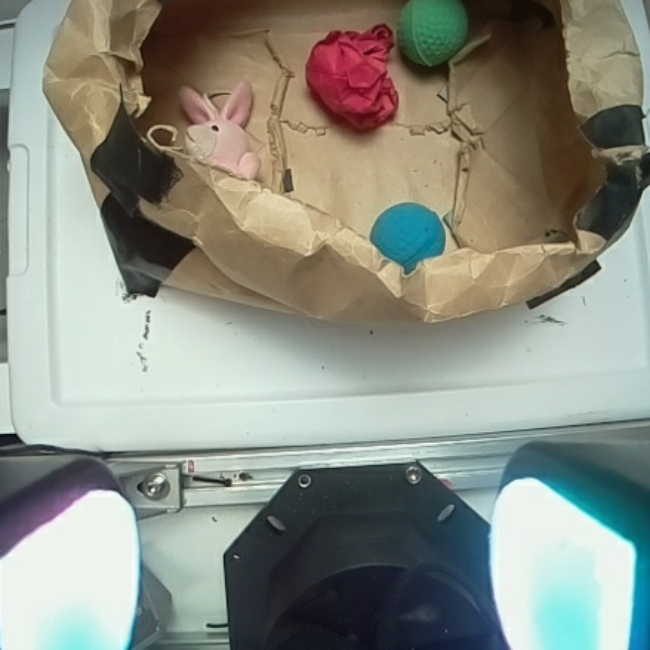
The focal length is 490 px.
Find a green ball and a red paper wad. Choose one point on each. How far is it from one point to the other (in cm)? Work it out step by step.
Green ball: at (434, 27), depth ≈ 27.0 cm
Red paper wad: at (353, 76), depth ≈ 26.1 cm
Gap in the image plane ≈ 5.9 cm
Depth gap = 27.0 − 26.1 = 0.9 cm
Distance = √(gap in the image plane² + depth gap²) = √(5.9² + 0.9²) = 6.0 cm
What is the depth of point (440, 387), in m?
0.292
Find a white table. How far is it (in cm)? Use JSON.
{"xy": [338, 376], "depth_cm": 29.3}
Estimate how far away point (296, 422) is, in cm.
29.1
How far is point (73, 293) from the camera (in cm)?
29.8
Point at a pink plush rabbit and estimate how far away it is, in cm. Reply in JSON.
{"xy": [219, 126], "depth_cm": 27.2}
